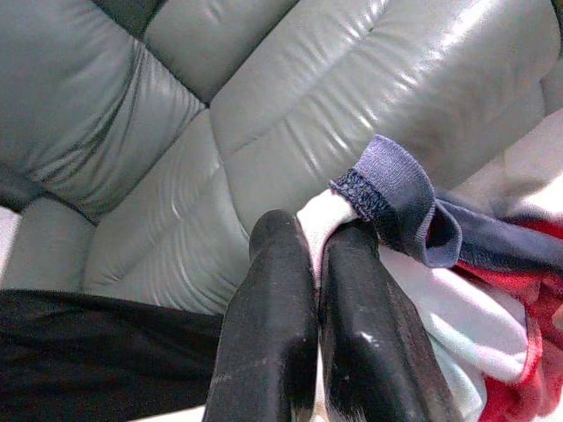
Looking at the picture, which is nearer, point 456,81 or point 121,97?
point 456,81

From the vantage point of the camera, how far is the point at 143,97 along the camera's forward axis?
2.930ft

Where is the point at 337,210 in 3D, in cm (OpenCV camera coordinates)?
(1.2, 0.0, 8.1)

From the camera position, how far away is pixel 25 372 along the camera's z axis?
49.2 cm

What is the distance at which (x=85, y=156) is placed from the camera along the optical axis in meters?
0.91

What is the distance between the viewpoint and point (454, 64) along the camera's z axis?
477 millimetres

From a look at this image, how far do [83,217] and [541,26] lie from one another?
1110 millimetres

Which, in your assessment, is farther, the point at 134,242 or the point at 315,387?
the point at 134,242

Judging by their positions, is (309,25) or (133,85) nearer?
(309,25)

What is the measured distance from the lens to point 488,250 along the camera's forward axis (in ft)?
0.39

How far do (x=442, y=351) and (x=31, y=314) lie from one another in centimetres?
56.7

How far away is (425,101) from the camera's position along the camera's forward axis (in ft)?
1.62

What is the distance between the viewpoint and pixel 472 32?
0.47m

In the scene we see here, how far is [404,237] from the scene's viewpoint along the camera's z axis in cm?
8.6

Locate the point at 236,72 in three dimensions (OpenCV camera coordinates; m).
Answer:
(-0.118, -0.346, 0.875)

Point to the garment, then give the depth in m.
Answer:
(369, 188), 0.082 m

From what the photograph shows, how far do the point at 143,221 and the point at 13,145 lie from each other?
417 millimetres

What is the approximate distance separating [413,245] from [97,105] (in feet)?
3.17
